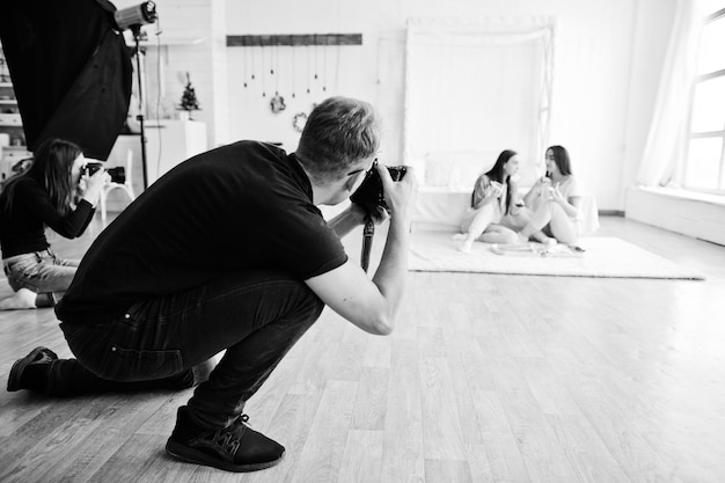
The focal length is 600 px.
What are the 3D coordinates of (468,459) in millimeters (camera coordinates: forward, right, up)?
(1430, 252, -518)

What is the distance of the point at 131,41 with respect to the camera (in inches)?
245

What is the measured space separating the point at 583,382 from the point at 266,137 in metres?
5.57

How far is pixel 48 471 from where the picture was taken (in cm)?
135

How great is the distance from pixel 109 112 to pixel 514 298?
2.32m

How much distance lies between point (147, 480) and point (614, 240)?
4.27m

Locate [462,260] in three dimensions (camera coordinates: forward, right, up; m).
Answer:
(3.90, 0.65, -0.12)

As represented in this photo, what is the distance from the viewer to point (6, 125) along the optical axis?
6.29m

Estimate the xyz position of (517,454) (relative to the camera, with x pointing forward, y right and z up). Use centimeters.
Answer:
(145, 37, -52)

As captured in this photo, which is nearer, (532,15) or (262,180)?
(262,180)

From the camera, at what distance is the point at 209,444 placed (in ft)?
4.55

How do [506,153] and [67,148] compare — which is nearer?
[67,148]

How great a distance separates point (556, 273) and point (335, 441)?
2369mm

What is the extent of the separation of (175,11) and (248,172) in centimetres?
598

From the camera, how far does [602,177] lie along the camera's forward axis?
6.66 m

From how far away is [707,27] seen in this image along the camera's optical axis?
5797mm

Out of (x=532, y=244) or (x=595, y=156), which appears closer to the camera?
(x=532, y=244)

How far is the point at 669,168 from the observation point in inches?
246

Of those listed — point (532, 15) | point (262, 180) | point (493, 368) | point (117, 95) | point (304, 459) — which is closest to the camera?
point (262, 180)

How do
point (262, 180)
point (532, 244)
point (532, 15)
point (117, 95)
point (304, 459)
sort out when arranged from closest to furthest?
point (262, 180)
point (304, 459)
point (117, 95)
point (532, 244)
point (532, 15)

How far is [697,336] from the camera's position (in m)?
2.42

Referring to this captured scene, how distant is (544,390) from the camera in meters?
1.84

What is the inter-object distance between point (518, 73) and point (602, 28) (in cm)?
98
